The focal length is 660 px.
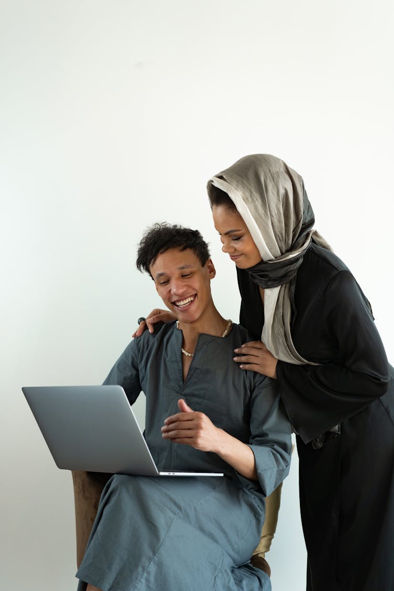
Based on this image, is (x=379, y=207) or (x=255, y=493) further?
(x=379, y=207)

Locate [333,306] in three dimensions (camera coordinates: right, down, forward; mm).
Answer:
(348, 27, 1674)

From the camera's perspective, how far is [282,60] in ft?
8.29

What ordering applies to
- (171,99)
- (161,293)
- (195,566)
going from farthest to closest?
(171,99)
(161,293)
(195,566)

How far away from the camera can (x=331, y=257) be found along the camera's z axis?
5.79 ft

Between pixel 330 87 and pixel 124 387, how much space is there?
139 cm

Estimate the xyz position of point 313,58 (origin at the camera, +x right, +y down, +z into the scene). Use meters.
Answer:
(0.45, -0.91, 2.53)

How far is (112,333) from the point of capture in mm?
2570

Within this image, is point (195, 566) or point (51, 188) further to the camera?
point (51, 188)

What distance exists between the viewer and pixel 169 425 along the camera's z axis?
1.62 m

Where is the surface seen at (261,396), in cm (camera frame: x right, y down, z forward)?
(18, 28, 183)

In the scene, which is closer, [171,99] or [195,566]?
[195,566]

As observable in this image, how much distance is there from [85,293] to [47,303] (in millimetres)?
156

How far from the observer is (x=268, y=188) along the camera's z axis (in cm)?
166

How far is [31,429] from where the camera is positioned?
259cm

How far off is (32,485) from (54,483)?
9cm

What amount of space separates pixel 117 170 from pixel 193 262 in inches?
30.3

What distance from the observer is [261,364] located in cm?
182

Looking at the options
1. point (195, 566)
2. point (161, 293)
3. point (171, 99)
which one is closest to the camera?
point (195, 566)

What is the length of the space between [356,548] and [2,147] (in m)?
1.89

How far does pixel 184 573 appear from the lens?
1522 millimetres

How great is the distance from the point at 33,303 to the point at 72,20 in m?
1.11

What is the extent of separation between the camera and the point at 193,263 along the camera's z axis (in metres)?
1.93
